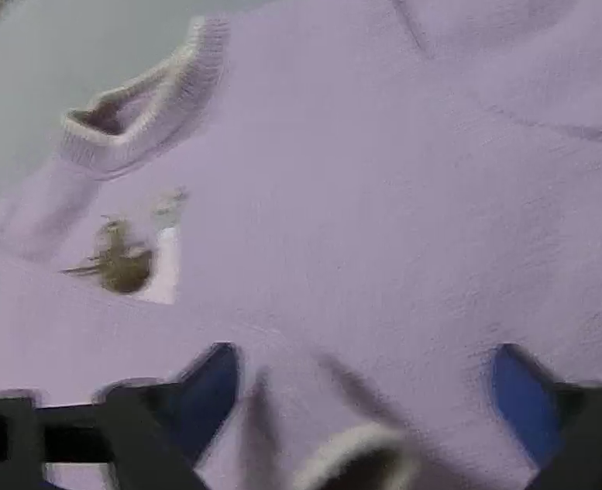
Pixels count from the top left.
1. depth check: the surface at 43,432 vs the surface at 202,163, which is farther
The surface at 202,163
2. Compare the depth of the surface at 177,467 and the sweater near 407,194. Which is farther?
The sweater near 407,194
